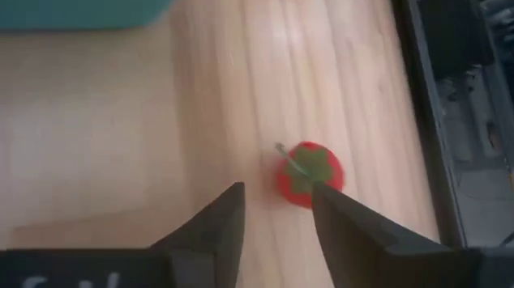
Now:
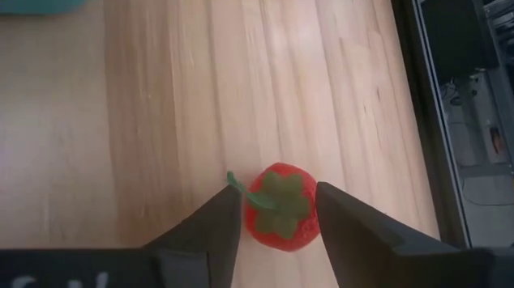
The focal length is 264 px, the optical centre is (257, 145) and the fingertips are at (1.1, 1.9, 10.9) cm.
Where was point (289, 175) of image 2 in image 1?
[316, 150]
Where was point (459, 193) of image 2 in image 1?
[454, 190]
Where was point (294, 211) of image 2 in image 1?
[321, 178]
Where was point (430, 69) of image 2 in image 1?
[427, 67]
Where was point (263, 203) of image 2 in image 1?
[299, 168]
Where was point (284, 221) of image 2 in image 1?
[312, 185]
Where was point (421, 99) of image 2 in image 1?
[419, 97]
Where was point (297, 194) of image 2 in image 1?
[323, 164]
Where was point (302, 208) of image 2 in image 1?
[328, 176]
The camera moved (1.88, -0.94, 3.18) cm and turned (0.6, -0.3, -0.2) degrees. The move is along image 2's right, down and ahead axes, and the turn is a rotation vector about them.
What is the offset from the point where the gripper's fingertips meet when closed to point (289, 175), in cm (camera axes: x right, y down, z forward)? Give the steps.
In image 1: (316, 150)
Lens distortion: small
Corrected for the turn = (316, 150) rotated by (-0.6, 0.3, 0.2) degrees = (317, 153)
Shift in x = 317 - 289 = 28 px
Pixels from centre = 317 - 257 = 60 px
Depth = (focal length · move right - pixels from centre · move ahead) / shift = (264 · 1.88 - 60 · 3.18) / 28 = (496.32 - 190.8) / 28 = 305.52 / 28 = 10.9 cm
Right of the camera = (x - centre x) · depth / focal length = (289 - 257) · 10.9 / 264 = 1.3 cm
Down from the camera = (y - centre y) · depth / focal length = (175 - 145) · 10.9 / 264 = 1.2 cm
Offset = (right, down, depth) - fingertips = (1.3, 1.2, 10.9) - (1.1, 1.9, 10.9) = (0.2, -0.7, 0.0) cm
Between the fingers? yes
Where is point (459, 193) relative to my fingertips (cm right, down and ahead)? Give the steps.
In image 1: (454, 190)
Lens distortion: small
Corrected for the turn = (454, 190) rotated by (-0.6, 0.3, 0.2) degrees = (456, 194)
Shift in x = 456 - 459 = -3 px, too small to triangulate
Depth ≈ 25.0 cm
Right of the camera ≈ 19.4 cm
Down from the camera ≈ 4.7 cm
Offset = (right, down, depth) - fingertips = (19.4, 4.7, 25.0) - (1.1, 1.9, 10.9) = (18.3, 2.8, 14.1) cm
Between the fingers? no
